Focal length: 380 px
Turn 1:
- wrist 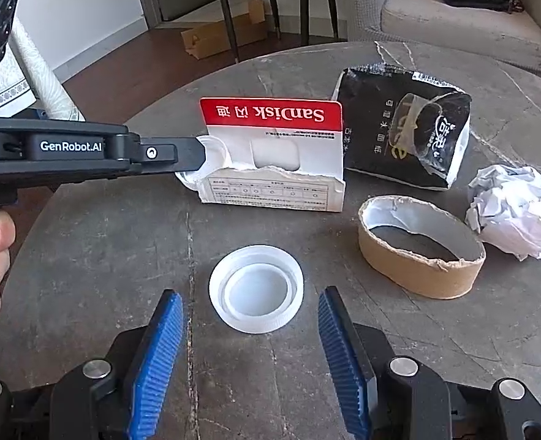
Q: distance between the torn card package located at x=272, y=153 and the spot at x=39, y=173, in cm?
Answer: 12.7 cm
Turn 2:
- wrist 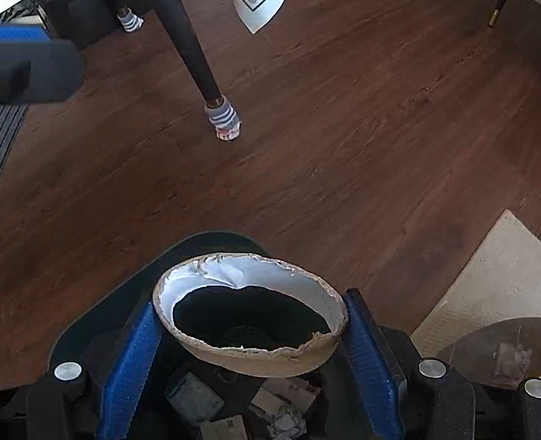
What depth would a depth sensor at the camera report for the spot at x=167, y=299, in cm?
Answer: 11.4 cm
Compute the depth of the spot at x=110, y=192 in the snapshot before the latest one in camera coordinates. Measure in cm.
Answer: 22.7 cm
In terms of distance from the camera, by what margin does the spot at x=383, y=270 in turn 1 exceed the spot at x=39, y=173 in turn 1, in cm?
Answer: 5.5 cm
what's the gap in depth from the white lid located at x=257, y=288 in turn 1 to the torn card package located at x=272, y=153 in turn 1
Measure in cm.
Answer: 4.0 cm
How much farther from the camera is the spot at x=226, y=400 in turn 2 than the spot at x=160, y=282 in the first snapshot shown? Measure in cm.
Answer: 31.5 cm
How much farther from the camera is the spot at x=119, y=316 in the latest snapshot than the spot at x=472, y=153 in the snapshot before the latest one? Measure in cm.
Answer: 9.2 cm
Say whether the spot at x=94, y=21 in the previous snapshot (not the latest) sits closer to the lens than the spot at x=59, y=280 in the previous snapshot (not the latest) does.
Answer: no
